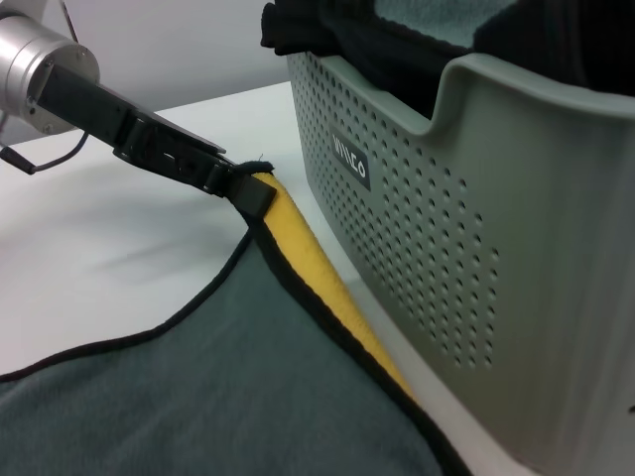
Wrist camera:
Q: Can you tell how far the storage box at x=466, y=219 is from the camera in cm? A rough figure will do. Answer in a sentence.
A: Looking through the camera, the storage box at x=466, y=219 is about 24 cm away.
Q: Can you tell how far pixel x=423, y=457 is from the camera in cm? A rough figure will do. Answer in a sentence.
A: Looking through the camera, pixel x=423, y=457 is about 29 cm away.
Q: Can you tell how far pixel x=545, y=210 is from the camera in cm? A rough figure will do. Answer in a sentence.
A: Looking through the camera, pixel x=545, y=210 is about 19 cm away.
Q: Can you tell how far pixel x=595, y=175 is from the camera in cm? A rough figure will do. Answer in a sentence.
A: Looking through the camera, pixel x=595, y=175 is about 17 cm away.
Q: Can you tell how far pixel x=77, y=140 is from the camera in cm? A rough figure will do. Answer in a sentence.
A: Looking through the camera, pixel x=77, y=140 is about 61 cm away.
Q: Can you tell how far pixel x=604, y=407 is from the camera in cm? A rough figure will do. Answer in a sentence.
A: Looking through the camera, pixel x=604, y=407 is about 22 cm away.
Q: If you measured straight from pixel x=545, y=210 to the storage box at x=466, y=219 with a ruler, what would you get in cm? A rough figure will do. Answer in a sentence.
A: In the real scene, pixel x=545, y=210 and the storage box at x=466, y=219 are separated by 5 cm, point to point.
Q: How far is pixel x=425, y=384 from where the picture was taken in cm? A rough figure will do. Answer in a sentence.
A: Pixel x=425, y=384 has a depth from the camera of 33 cm.
